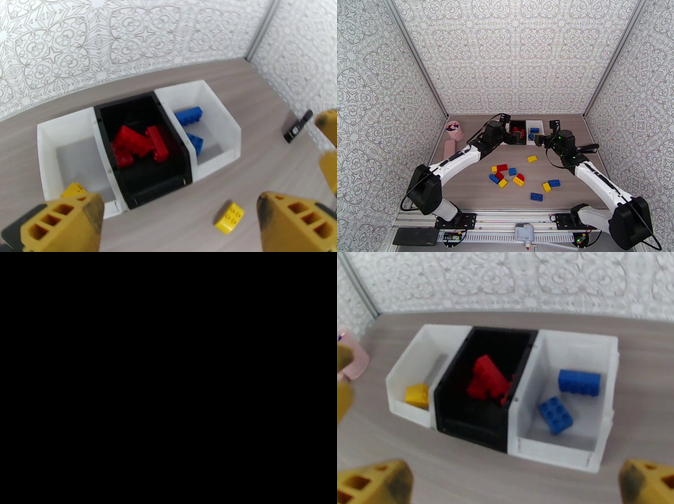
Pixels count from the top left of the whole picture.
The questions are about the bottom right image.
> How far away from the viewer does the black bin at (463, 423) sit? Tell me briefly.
Roughly 12.7 inches.
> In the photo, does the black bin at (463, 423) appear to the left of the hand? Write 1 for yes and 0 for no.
1
